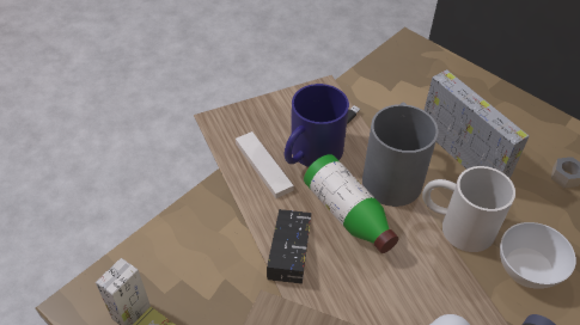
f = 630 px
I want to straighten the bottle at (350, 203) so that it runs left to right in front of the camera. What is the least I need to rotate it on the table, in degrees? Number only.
55
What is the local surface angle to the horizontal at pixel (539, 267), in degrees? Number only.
0
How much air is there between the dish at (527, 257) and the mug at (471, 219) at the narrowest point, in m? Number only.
0.008
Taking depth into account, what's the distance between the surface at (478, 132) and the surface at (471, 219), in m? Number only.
0.144
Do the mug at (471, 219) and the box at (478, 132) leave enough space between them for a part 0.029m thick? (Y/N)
Y.
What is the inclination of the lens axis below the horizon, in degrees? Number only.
49
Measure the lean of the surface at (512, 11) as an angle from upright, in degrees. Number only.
0
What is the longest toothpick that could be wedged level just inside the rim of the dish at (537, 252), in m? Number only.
0.088
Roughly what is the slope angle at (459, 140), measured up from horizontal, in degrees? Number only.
90
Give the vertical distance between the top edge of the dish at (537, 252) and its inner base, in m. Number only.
0.035
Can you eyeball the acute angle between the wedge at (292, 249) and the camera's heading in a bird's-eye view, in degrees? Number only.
6
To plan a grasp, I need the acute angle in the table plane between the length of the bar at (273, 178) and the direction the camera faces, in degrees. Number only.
32
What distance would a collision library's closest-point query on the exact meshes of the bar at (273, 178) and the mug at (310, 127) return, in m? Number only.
0.016
